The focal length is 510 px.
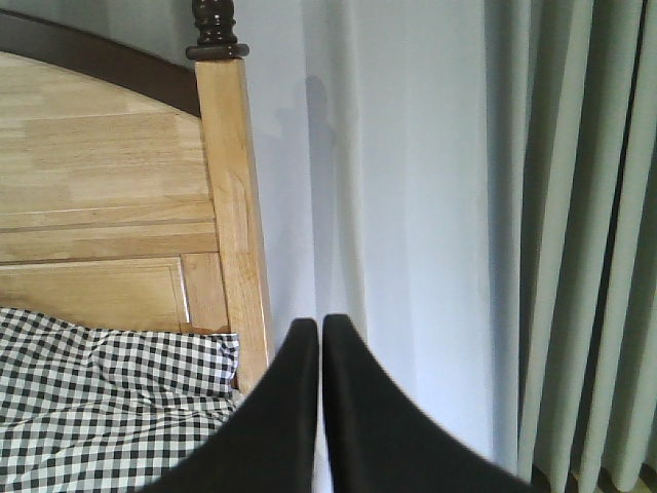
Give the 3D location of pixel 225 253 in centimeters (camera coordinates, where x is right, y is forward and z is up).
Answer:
(-14.8, 81.7, -4.5)

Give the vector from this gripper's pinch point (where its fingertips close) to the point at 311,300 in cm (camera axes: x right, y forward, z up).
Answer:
(-1.2, 85.7, -11.4)

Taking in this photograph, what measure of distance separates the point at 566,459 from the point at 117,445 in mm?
986

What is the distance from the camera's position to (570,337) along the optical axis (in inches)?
42.44

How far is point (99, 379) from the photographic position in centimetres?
79.2

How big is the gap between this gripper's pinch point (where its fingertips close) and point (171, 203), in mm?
727

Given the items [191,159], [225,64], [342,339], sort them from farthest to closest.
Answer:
[191,159], [225,64], [342,339]

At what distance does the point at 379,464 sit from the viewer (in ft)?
0.21

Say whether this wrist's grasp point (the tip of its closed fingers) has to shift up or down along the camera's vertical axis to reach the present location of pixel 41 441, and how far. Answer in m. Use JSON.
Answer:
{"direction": "down", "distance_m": 0.253}

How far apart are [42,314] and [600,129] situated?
102.5 centimetres

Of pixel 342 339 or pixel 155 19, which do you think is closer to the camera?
pixel 342 339

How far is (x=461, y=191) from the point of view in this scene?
88.6 cm

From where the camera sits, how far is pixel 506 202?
97.4 centimetres

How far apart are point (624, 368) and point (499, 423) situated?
30.0cm

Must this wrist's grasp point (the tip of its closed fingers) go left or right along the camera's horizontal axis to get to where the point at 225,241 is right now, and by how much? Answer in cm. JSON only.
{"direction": "left", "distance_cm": 14.7}

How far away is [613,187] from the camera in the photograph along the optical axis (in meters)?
0.95

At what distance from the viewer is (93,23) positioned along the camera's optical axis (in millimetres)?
860

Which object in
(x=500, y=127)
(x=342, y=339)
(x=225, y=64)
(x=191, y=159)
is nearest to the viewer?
(x=342, y=339)

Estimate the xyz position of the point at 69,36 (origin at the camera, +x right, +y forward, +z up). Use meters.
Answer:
(-0.360, 0.744, 0.274)

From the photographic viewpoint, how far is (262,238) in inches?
33.70

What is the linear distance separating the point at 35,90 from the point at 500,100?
766mm

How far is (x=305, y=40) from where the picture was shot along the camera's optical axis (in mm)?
870

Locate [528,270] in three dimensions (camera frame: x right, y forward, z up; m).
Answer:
(0.424, 1.036, -0.091)

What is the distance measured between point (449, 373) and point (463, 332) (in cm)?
8.5

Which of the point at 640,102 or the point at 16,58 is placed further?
the point at 640,102

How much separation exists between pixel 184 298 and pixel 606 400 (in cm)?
90.3

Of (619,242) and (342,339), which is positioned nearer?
(342,339)
